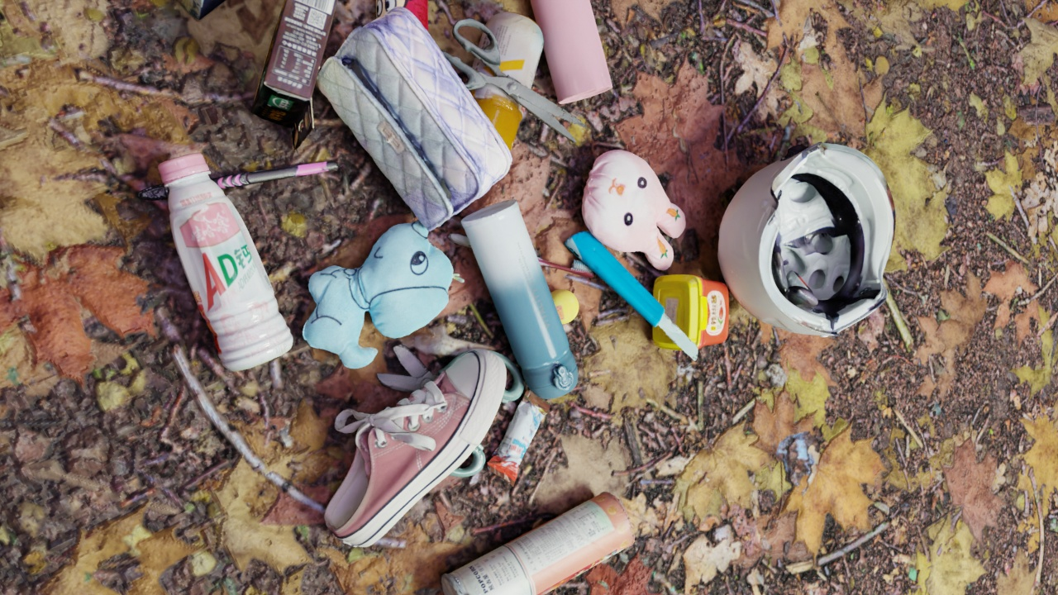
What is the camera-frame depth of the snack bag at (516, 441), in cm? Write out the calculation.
Edge pixels: (538, 403), (500, 474)
Real span across the line of sight ≈ 9.1 cm
Span in the image = √((538 - 500)² + (474 - 403)²) = 81 px
Focal length ≈ 760 px
Depth = focal length · real span / span in the image = 760 · 9.1 / 81 = 85.4 cm
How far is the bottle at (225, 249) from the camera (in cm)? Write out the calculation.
Edge pixels: (176, 157), (261, 365)
Real span across the line of sight ≈ 20.7 cm
Span in the image = √((261 - 176)² + (365 - 157)²) = 225 px
Depth = focal length · real span / span in the image = 760 · 20.7 / 225 = 69.9 cm
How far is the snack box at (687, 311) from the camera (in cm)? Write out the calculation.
Edge pixels: (652, 294), (729, 294)
Real span across the line of sight ≈ 9.4 cm
Span in the image = 729 - 652 = 77 px
Depth = focal length · real span / span in the image = 760 · 9.4 / 77 = 92.8 cm
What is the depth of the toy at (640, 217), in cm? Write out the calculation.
Edge pixels: (585, 185), (684, 229)
Real span across the line of sight ≈ 13.1 cm
Span in the image = √((684 - 585)² + (229 - 185)²) = 108 px
Depth = focal length · real span / span in the image = 760 · 13.1 / 108 = 92.2 cm
